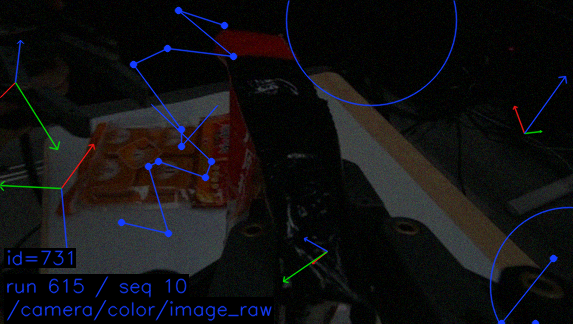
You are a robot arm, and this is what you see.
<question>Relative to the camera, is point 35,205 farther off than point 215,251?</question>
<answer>yes</answer>
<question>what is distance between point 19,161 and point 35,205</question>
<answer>roughly 267 mm</answer>
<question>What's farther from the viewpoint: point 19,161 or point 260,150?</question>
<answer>point 19,161</answer>
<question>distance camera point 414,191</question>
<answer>roughly 457 mm</answer>
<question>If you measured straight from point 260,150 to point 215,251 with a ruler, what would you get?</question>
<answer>roughly 320 mm</answer>
